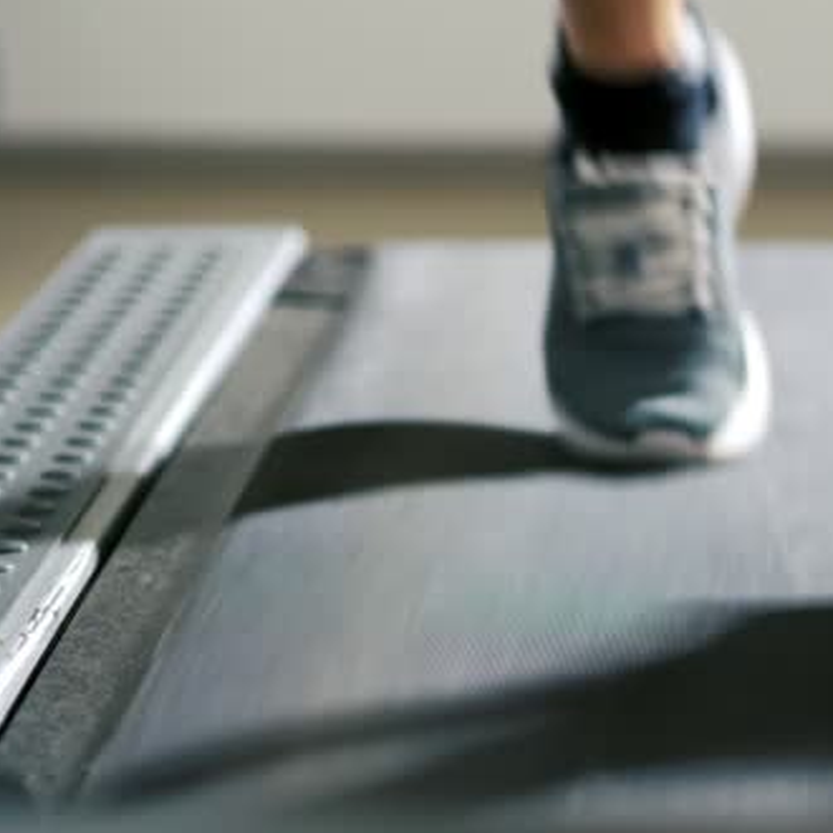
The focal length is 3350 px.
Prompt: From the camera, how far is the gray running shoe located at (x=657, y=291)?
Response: 169.3 centimeters

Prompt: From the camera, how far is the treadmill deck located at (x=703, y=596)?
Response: 151.2 centimeters

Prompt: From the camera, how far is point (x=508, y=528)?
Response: 159.1 centimeters

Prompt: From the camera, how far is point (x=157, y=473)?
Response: 168.6 centimeters

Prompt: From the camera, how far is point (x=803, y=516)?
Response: 160.9 centimeters

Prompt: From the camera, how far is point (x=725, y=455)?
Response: 167.9 centimeters

